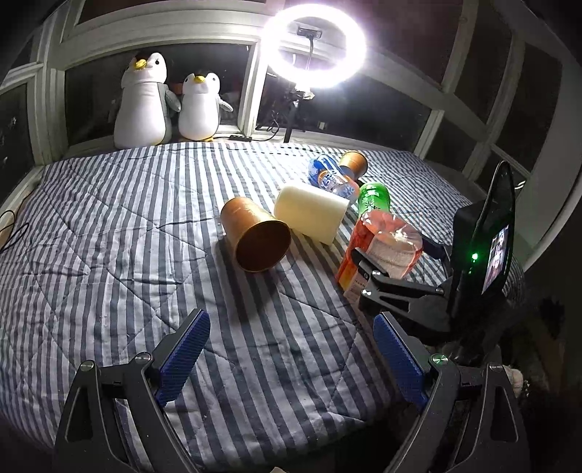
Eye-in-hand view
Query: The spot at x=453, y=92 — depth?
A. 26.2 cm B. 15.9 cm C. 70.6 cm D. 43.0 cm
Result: C. 70.6 cm
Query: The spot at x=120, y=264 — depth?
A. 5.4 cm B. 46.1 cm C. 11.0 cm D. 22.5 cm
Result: D. 22.5 cm
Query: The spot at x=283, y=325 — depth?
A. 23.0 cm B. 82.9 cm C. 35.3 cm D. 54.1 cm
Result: A. 23.0 cm
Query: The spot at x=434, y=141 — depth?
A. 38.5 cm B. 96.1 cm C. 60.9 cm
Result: B. 96.1 cm
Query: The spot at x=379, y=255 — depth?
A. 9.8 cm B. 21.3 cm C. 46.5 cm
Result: B. 21.3 cm
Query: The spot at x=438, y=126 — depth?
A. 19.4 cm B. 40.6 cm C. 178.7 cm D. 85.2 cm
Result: D. 85.2 cm
